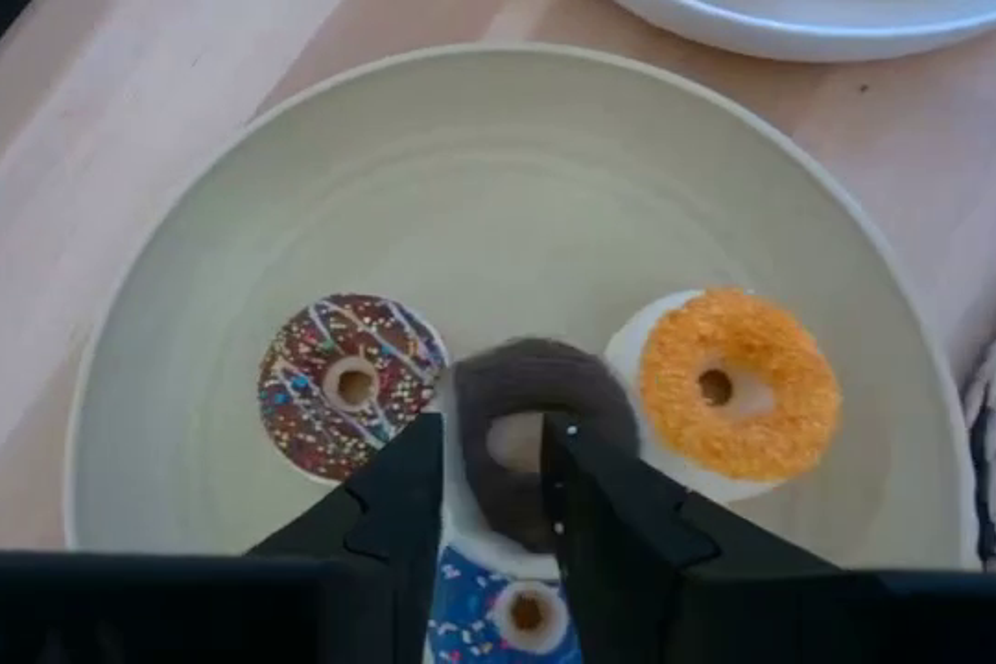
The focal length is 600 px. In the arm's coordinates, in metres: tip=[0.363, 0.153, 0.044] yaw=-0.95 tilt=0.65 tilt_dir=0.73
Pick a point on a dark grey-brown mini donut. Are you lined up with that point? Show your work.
Dark grey-brown mini donut: pixel (539, 391)
Going straight down, the gripper lands at: (479, 444)
Gap right in the image ≈ 0.013 m
Gap up in the image ≈ 0.011 m
Image right, in the arm's axes = (cos(yaw), sin(yaw)) = (cos(-0.95), sin(-0.95)) = (0.582, -0.813)
Image up, in the arm's axes = (-sin(yaw), cos(yaw)) = (0.813, 0.582)
Move = gap right × image right + gap up × image up = 0.013 × (0.582, -0.813) + 0.011 × (0.813, 0.582) = (0.017, -0.004) m
Target = tip + move = (0.363, 0.153) + (0.017, -0.004) = (0.380, 0.149) m
Length of the move = √(0.017² + (-0.004)²) = 0.017 m
Lined up (within 0.02 m)? 0.017 < 0.02, so yes
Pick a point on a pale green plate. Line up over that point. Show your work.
Pale green plate: pixel (198, 240)
Going straight down, the gripper lands at: (479, 444)
Gap right in the image ≈ -0.070 m
Gap up in the image ≈ 0.055 m
Image right, in the arm's axes = (cos(yaw), sin(yaw)) = (cos(-0.95), sin(-0.95)) = (0.582, -0.813)
Image up, in the arm's axes = (-sin(yaw), cos(yaw)) = (0.813, 0.582)
Move = gap right × image right + gap up × image up = -0.070 × (0.582, -0.813) + 0.055 × (0.813, 0.582) = (0.004, 0.089) m
Target = tip + move = (0.363, 0.153) + (0.004, 0.089) = (0.367, 0.242) m
Length of the move = √(0.004² + 0.089²) = 0.089 m
Lined up before the move (within 0.02 m)? 0.089 ≥ 0.02, so no
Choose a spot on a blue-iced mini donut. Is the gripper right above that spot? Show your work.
Blue-iced mini donut: pixel (509, 605)
Going straight down, the gripper lands at: (479, 444)
Gap right in the image ≈ 0.006 m
Gap up in the image ≈ -0.030 m
Image right, in the arm's axes = (cos(yaw), sin(yaw)) = (cos(-0.95), sin(-0.95)) = (0.582, -0.813)
Image up, in the arm's axes = (-sin(yaw), cos(yaw)) = (0.813, 0.582)
Move = gap right × image right + gap up × image up = 0.006 × (0.582, -0.813) + (-0.030) × (0.813, 0.582) = (-0.021, -0.022) m
Target = tip + move = (0.363, 0.153) + (-0.021, -0.022) = (0.342, 0.131) m
Length of the move = √((-0.021)² + (-0.022)²) = 0.030 m
Lined up (within 0.02 m)? 0.030 ≥ 0.02, so no
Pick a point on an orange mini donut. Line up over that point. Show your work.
Orange mini donut: pixel (736, 384)
Going straight down, the gripper lands at: (479, 444)
Gap right in the image ≈ 0.057 m
Gap up in the image ≈ 0.014 m
Image right, in the arm's axes = (cos(yaw), sin(yaw)) = (cos(-0.95), sin(-0.95)) = (0.582, -0.813)
Image up, in the arm's axes = (-sin(yaw), cos(yaw)) = (0.813, 0.582)
Move = gap right × image right + gap up × image up = 0.057 × (0.582, -0.813) + 0.014 × (0.813, 0.582) = (0.045, -0.038) m
Target = tip + move = (0.363, 0.153) + (0.045, -0.038) = (0.408, 0.115) m
Length of the move = √(0.045² + (-0.038)²) = 0.059 m
Lined up before the move (within 0.02 m)? 0.059 ≥ 0.02, so no
